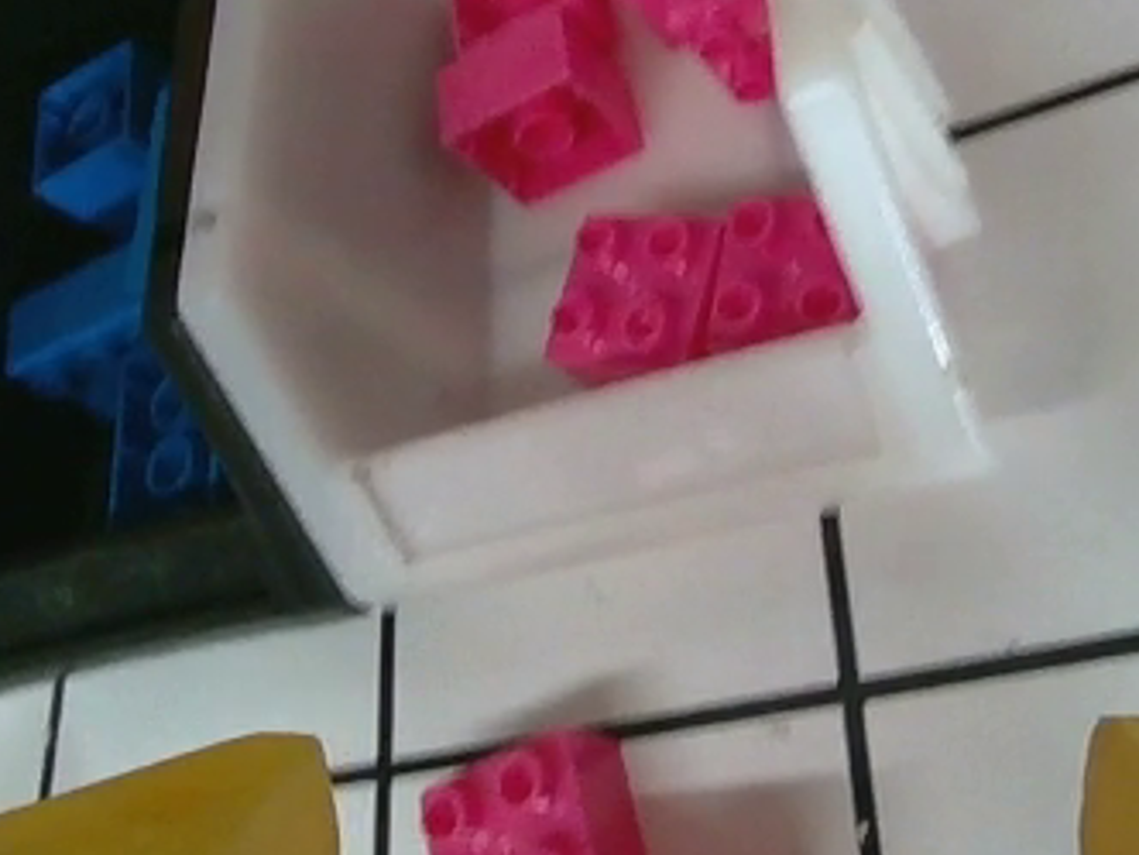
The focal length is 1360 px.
Moving the pink brick @ (530, 104) toward the blue lego @ (97, 111): is that a move to the left or to the right in this view? left
Which way, up or down in the image, would the blue lego @ (97, 111) have to slide to end up at the pink lego @ (530, 832)? down
To bring the blue lego @ (97, 111) to the pink lego @ (530, 832), is the motion to the right or to the left in the image? right
If the gripper fingers can only open to 0.97 in, is the pink brick @ (530, 104) too wide to fit between them? Yes or no? Yes
For reaching the pink lego @ (530, 832), does the pink brick @ (530, 104) go up or down in the picture? down
